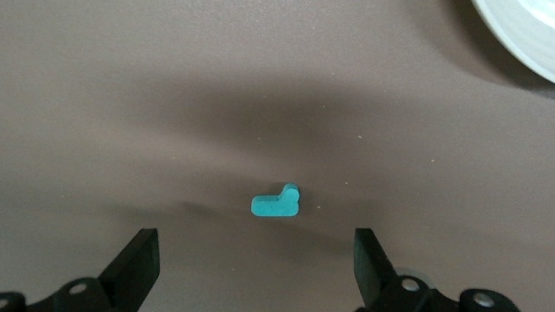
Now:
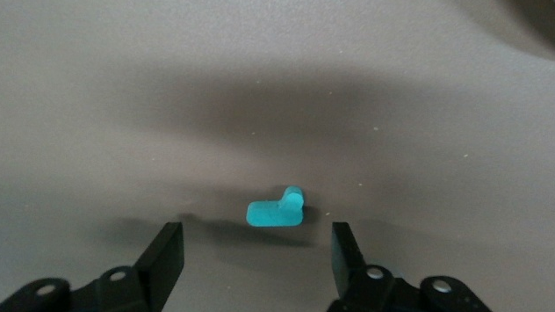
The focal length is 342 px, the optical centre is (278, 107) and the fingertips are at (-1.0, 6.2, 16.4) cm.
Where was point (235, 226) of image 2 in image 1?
[240, 215]
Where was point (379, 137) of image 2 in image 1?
[363, 144]
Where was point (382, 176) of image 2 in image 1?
[365, 176]
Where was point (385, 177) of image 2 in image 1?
[368, 178]
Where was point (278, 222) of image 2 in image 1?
[278, 212]
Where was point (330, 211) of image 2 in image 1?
[321, 204]
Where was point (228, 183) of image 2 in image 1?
[231, 178]
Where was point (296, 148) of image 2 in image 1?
[293, 151]
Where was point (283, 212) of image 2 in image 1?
[282, 204]
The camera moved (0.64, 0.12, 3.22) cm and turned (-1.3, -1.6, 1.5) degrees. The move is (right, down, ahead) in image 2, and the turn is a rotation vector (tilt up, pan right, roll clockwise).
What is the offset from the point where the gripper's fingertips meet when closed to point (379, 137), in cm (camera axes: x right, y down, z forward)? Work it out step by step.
In image 1: (363, 144)
Lens distortion: small
With the camera's turn undone = (363, 144) rotated by (1.3, 1.6, -1.5) degrees = (374, 134)
Shift in x = 374 - 379 = -5 px, too small to triangulate
Depth by eye: about 15.3 cm
Right of the camera = (x - centre x) * depth / focal length = (379 - 278) * 15.3 / 342 = 4.5 cm
Down from the camera = (y - centre y) * depth / focal length = (137 - 107) * 15.3 / 342 = 1.3 cm
From the fingertips = (right, down, depth) - fingertips = (4.5, 1.3, 15.3) - (-1.0, 6.2, 16.4) = (5.5, -4.9, -1.1) cm
Between the fingers? no
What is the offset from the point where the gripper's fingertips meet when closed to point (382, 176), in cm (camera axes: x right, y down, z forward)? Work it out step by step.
In image 1: (365, 176)
Lens distortion: small
With the camera's turn undone = (365, 176) rotated by (1.3, 1.6, -1.5) degrees = (377, 166)
Shift in y = 166 - 176 = -10 px
Pixels from centre = 166 - 107 = 59 px
Depth = (focal length * move down - pixels from centre * move ahead) / shift = (342 * 0.12 - 59 * 3.22) / (-10) = (41.04 - 189.98) / (-10) = -148.94 / (-10) = 14.9 cm
Right of the camera = (x - centre x) * depth / focal length = (382 - 278) * 14.9 / 342 = 4.5 cm
Down from the camera = (y - centre y) * depth / focal length = (176 - 107) * 14.9 / 342 = 3.0 cm
From the fingertips = (right, down, depth) - fingertips = (4.5, 3.0, 14.9) - (-1.0, 6.2, 16.4) = (5.5, -3.2, -1.5) cm
Between the fingers? no
